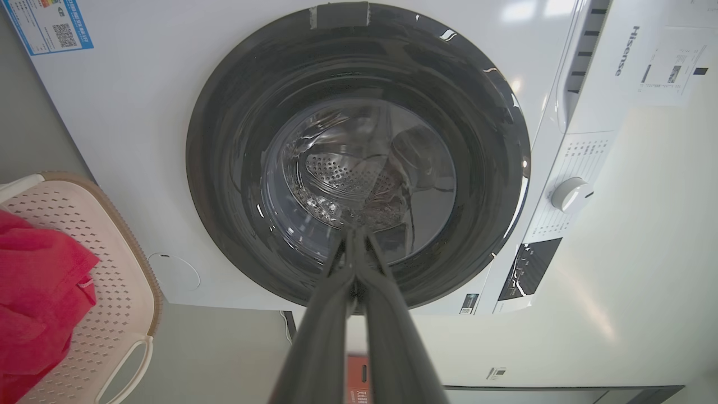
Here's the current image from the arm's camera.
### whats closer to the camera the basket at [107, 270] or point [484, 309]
The basket at [107, 270], it seems.

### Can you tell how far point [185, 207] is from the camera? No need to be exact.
Depth: 46 cm.

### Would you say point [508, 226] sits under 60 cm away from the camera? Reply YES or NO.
YES.

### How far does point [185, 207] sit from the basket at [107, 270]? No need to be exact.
~14 cm

